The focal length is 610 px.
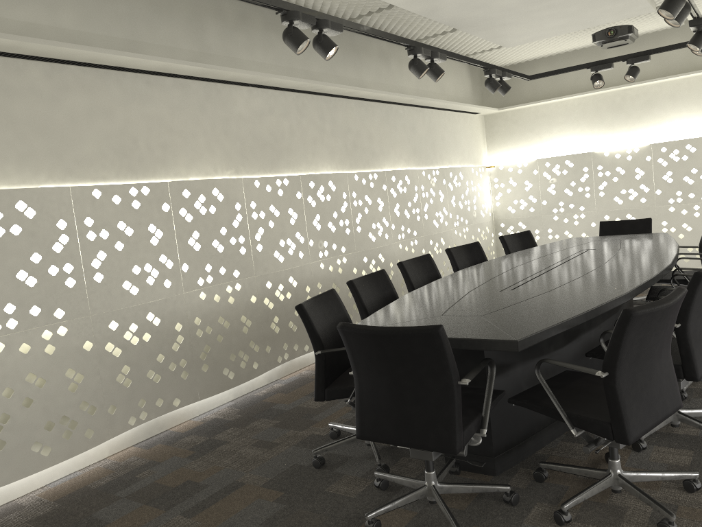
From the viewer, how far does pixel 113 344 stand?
3.17 meters

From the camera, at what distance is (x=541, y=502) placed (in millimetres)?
2246

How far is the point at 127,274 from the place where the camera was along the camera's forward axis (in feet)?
10.6

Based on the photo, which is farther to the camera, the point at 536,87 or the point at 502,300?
the point at 536,87

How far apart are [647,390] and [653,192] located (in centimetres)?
500

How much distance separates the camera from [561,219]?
6.96 meters

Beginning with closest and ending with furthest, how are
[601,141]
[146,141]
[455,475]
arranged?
[455,475] → [146,141] → [601,141]

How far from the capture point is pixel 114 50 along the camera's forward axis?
2.99m

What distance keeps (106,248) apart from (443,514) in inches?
82.7

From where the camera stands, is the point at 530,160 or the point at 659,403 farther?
the point at 530,160

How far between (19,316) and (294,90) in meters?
2.50

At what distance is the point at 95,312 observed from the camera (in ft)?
10.1

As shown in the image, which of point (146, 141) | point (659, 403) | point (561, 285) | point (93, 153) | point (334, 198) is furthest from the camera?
point (334, 198)

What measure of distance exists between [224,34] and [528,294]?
258 cm

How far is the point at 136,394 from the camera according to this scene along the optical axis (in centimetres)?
328

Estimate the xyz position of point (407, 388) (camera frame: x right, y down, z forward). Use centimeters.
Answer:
(19, 43, 208)

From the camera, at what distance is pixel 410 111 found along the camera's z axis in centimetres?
595

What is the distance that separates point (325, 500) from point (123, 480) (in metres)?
1.06

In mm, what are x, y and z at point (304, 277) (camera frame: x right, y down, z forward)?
(-338, 103, 4439)

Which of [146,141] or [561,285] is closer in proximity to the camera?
[561,285]

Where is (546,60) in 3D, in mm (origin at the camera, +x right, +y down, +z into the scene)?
(2218, -2304, 6913)

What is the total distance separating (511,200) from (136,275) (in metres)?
5.07

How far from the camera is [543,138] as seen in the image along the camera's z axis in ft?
23.2
